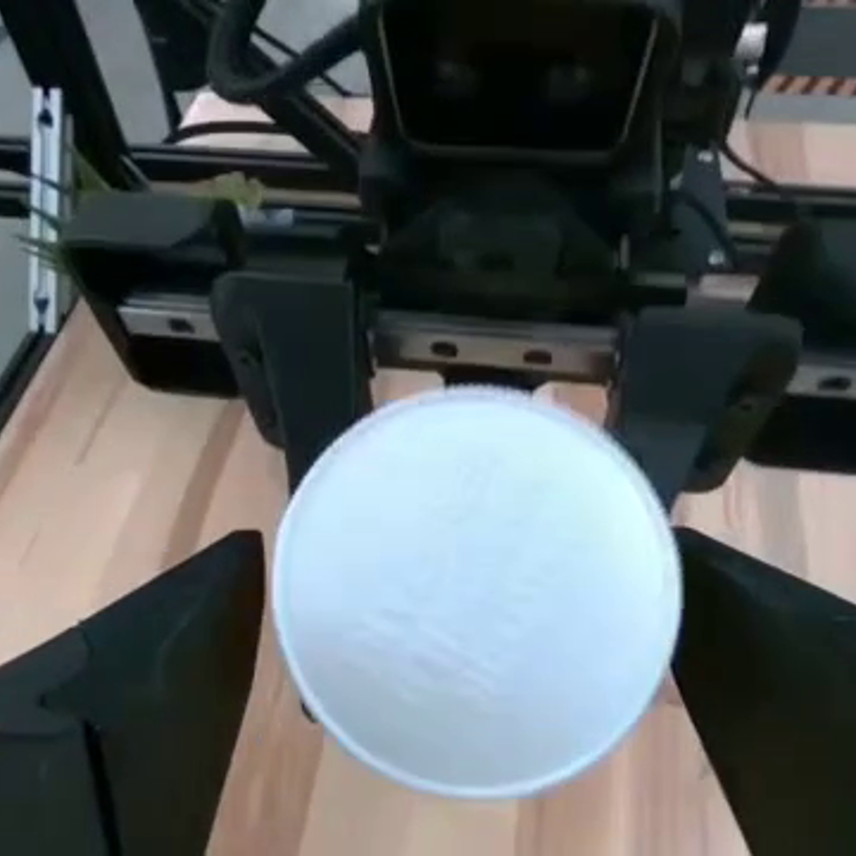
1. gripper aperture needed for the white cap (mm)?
44
